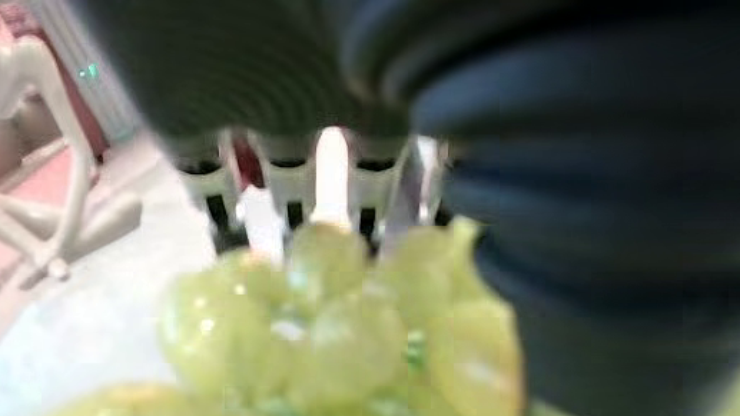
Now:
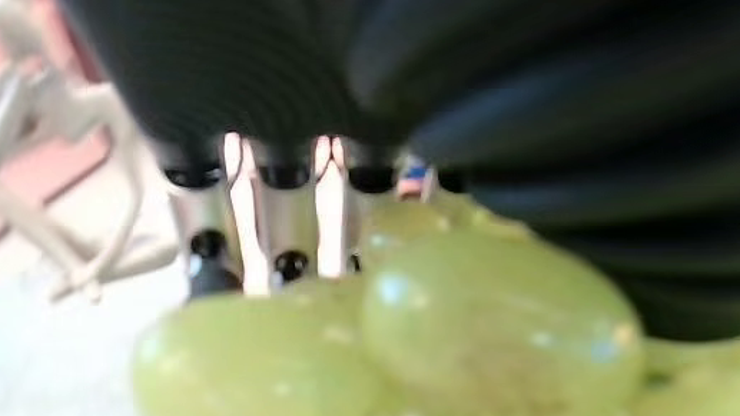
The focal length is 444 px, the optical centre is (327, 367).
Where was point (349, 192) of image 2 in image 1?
on the gripper
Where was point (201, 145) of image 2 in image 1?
on the gripper
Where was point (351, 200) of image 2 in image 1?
on the gripper
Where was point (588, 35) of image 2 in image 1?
on the gripper
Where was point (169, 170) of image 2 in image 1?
on the gripper
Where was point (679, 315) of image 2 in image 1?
on the gripper
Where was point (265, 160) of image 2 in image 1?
on the gripper
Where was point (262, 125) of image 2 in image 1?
on the gripper
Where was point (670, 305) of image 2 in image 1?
on the gripper
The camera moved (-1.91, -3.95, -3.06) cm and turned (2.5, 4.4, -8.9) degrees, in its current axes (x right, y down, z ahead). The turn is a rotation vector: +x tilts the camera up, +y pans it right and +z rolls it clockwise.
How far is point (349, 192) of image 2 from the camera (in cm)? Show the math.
In image 1: it moves with the camera, so can't triangulate
Depth by eye ≈ 10.2 cm
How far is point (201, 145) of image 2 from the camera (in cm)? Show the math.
In image 1: it moves with the camera, so can't triangulate
Depth by eye ≈ 8.3 cm
